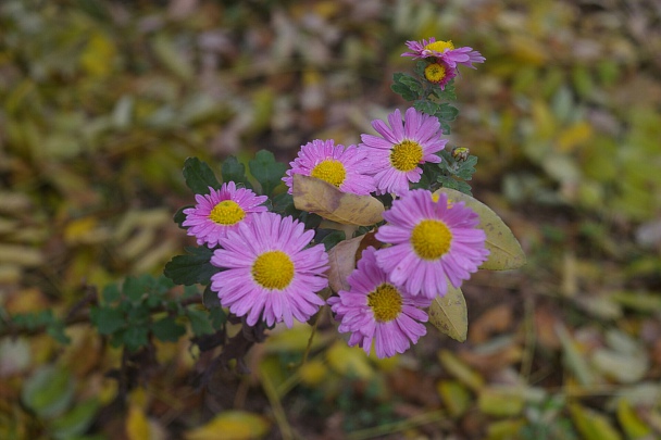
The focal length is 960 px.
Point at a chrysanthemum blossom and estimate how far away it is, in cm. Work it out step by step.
Pixel: (270, 271)
Endpoints: (214, 251), (322, 288)
Span in pixels = √((322 − 214)² + (288 − 251)²) = 114 px
Actual span ≈ 4.5 cm
Distance from the camera = focal length × actual span ÷ span in pixels = 960 × 4.5 ÷ 114 = 37.9 cm
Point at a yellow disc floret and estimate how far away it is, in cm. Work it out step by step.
Pixel: (431, 239)
Endpoints: (413, 250), (447, 227)
Span in pixels = √((447 − 413)² + (250 − 227)²) = 41 px
Actual span ≈ 1.5 cm
Distance from the camera = focal length × actual span ÷ span in pixels = 960 × 1.5 ÷ 41 = 35.1 cm
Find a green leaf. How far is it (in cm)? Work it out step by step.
Pixel: (495, 235)
Endpoints: (448, 188), (516, 267)
Span in pixels = √((516 − 448)² + (267 − 188)²) = 104 px
Actual span ≈ 4.2 cm
Distance from the camera = focal length × actual span ÷ span in pixels = 960 × 4.2 ÷ 104 = 38.8 cm
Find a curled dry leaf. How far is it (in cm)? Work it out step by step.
Pixel: (335, 202)
Endpoints: (292, 188), (382, 217)
Span in pixels = √((382 − 292)² + (217 − 188)²) = 95 px
Actual span ≈ 3.7 cm
Distance from the camera = focal length × actual span ÷ span in pixels = 960 × 3.7 ÷ 95 = 37.4 cm
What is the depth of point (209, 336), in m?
0.472
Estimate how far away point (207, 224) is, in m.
0.389
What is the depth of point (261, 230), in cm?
38.4
